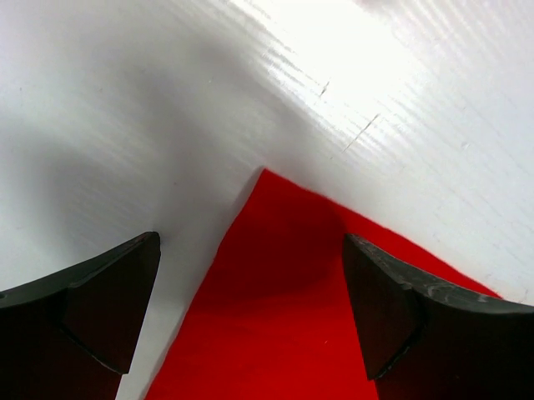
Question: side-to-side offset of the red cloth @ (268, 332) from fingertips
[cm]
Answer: right: 1.0 centimeters

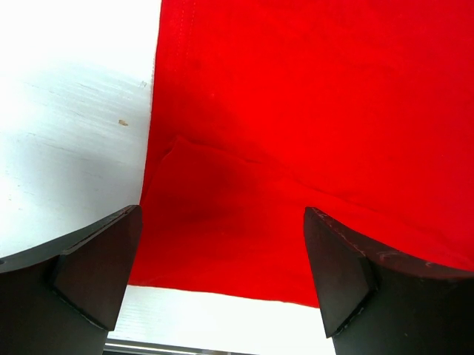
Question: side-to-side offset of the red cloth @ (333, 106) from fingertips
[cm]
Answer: right: 8.2 centimeters

